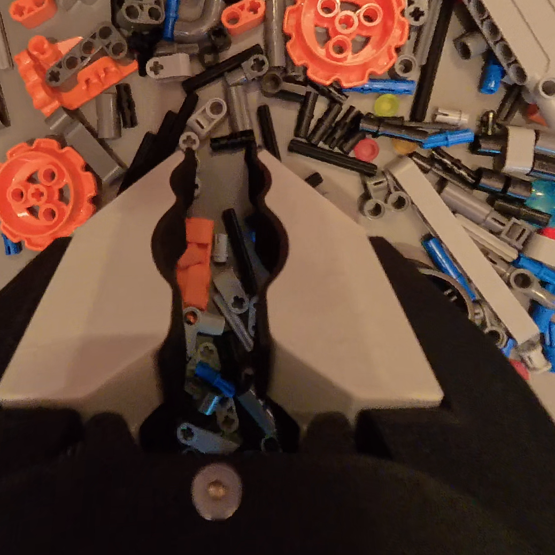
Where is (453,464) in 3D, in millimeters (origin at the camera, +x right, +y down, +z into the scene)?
(22, 22, 65)

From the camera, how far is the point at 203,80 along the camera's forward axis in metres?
0.14

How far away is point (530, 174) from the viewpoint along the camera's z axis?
0.489ft

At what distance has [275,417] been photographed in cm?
16.5

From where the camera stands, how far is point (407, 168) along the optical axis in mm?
145

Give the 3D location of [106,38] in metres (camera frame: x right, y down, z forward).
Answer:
(-0.062, -0.087, 0.135)

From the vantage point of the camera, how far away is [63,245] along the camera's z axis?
0.281ft

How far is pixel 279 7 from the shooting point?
133mm

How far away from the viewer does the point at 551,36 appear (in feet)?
0.43

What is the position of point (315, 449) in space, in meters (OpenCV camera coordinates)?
(0.004, 0.021, 0.063)

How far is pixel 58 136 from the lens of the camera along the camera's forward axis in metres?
0.15

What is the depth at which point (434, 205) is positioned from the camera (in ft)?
0.48
